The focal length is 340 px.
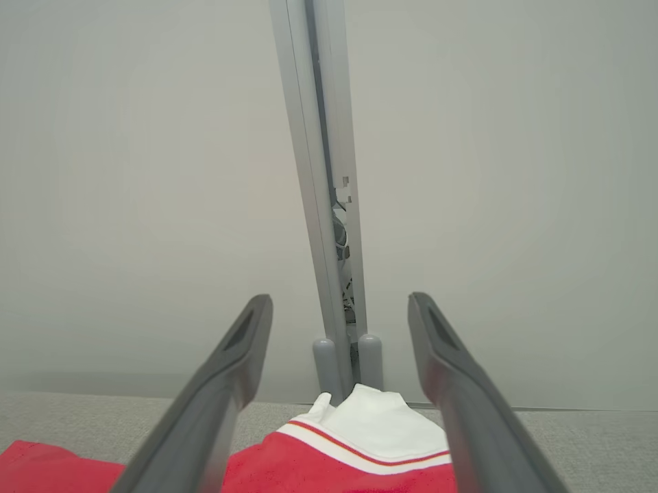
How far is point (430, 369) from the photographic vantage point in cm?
8.2

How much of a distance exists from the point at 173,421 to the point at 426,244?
355 millimetres

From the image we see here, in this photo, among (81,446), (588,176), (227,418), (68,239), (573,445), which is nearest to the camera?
(227,418)

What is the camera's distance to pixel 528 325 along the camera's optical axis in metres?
0.395

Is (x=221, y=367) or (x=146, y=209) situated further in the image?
(x=146, y=209)

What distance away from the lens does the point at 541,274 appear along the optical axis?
36.7 cm

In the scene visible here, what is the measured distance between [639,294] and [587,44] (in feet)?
0.885

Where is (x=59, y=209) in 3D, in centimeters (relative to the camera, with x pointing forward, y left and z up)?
(44.1, 35.0, 4.7)

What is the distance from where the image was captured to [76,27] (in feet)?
1.179

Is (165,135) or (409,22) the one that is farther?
(165,135)

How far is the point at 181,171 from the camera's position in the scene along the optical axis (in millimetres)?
394

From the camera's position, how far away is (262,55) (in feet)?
1.149

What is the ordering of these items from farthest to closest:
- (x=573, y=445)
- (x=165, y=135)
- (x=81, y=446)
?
(x=165, y=135) > (x=81, y=446) > (x=573, y=445)

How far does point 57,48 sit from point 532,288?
58.3 centimetres

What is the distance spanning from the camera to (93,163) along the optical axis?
0.408 meters

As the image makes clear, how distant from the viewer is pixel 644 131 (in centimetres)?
30.5

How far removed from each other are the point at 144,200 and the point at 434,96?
344 mm

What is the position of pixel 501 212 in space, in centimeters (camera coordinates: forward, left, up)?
(35.2, -17.9, 3.5)

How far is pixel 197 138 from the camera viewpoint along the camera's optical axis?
1.239 ft

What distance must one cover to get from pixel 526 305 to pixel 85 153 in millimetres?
547

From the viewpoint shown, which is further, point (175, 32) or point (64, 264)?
point (64, 264)

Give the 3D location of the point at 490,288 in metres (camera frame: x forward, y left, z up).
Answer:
(0.384, -0.186, -0.049)

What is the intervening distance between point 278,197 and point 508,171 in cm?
24.7
